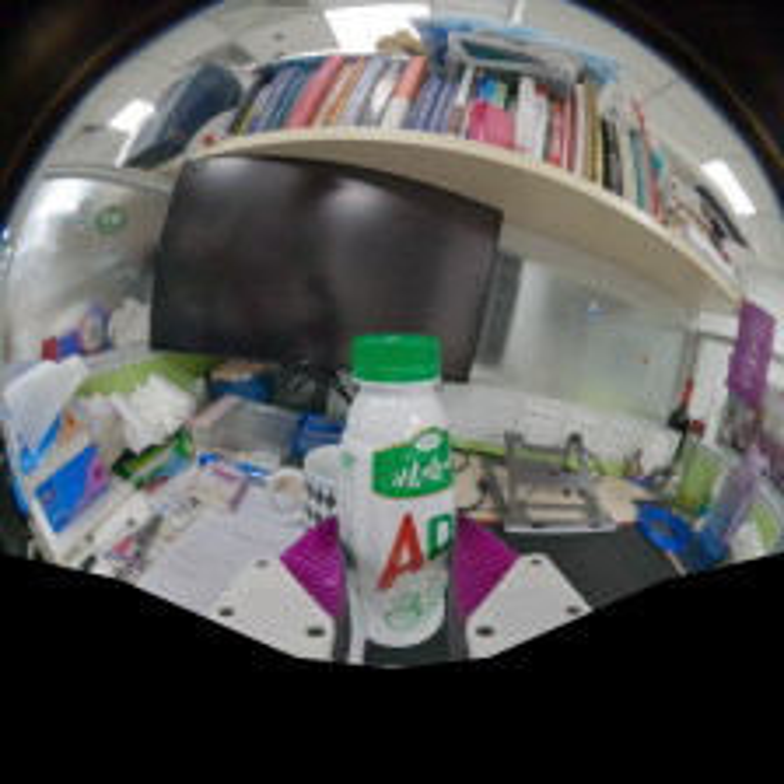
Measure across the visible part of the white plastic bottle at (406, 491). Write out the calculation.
Actual size ≈ 4.1 cm
Opposite edges: (341, 491), (453, 491)
Size in pixels = 453 − 341 = 112 px
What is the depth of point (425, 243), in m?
0.441
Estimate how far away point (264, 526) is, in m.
0.304
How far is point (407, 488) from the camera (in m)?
0.099
